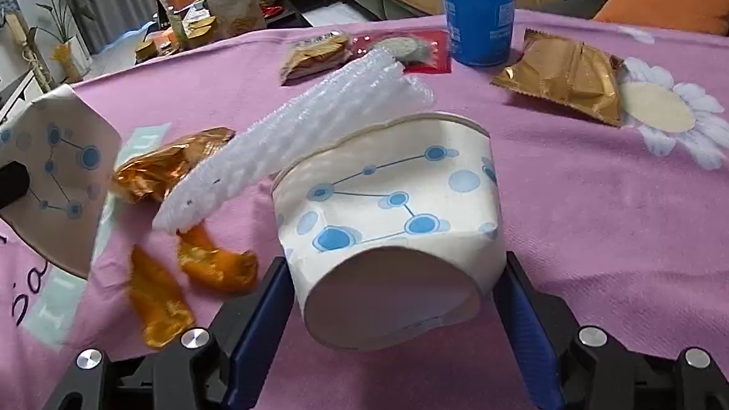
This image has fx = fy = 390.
Which one is more distant from the lens: the white label seen at 504,17 or the tabletop seen at 670,265?
Answer:
the white label
Am I right that the wide paper cup seen at 388,217 is wider than 2 inches?
Answer:
yes
The wide paper cup seen at 388,217 — depth? A rough figure will do.
Answer:
4 inches
